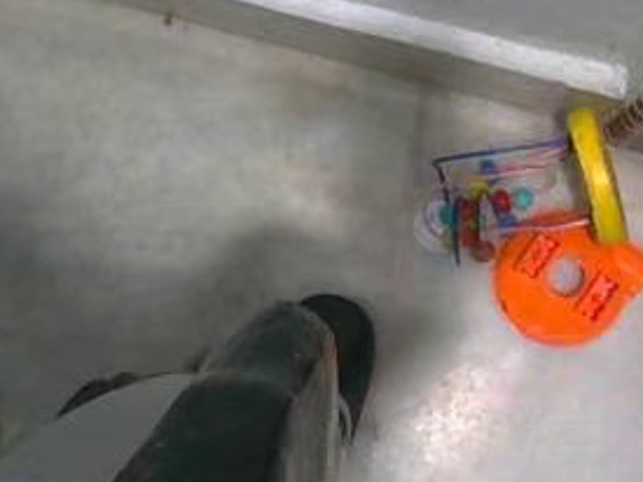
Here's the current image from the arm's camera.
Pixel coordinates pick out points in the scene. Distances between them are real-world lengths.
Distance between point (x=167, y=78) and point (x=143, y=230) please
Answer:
about 4.0 inches
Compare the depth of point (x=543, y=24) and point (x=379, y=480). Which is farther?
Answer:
point (x=379, y=480)
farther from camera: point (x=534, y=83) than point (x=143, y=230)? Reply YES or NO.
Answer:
NO
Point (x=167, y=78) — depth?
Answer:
about 25.3 inches
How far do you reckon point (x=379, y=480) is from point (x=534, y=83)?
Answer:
about 10.8 inches
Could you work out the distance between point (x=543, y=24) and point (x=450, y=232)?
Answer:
about 6.9 inches
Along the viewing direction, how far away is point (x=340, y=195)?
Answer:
about 24.8 inches
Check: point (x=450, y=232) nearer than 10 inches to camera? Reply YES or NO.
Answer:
NO
